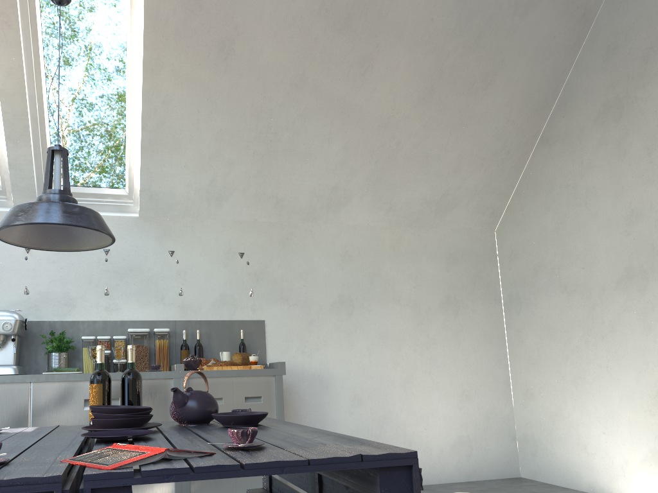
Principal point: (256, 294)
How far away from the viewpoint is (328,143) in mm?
4644

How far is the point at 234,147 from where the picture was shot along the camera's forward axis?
451cm

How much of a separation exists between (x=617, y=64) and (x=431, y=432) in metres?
3.31

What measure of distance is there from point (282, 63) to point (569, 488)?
162 inches

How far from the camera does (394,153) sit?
15.8ft

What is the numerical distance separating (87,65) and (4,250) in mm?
1570

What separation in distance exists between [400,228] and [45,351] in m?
3.33

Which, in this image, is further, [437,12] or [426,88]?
[426,88]

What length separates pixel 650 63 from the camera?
13.0ft

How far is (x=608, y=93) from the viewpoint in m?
4.29

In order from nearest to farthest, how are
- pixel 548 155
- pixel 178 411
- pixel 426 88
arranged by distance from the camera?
pixel 178 411, pixel 426 88, pixel 548 155

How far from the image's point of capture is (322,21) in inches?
159

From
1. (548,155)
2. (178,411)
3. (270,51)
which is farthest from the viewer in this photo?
(548,155)

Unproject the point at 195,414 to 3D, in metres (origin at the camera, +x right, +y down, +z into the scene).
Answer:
(-0.27, 0.49, 2.31)

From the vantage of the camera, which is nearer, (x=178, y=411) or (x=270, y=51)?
(x=178, y=411)

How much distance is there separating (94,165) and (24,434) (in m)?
2.87

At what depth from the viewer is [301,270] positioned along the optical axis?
5017 mm

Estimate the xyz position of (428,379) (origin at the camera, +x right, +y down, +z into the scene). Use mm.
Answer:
(1539, 777, 5153)

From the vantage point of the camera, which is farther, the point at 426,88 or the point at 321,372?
the point at 321,372

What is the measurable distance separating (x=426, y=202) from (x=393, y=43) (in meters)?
1.52

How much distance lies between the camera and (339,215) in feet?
16.8

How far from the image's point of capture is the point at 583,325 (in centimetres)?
452

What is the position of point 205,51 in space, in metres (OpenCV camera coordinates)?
(-0.36, -1.74, 4.01)
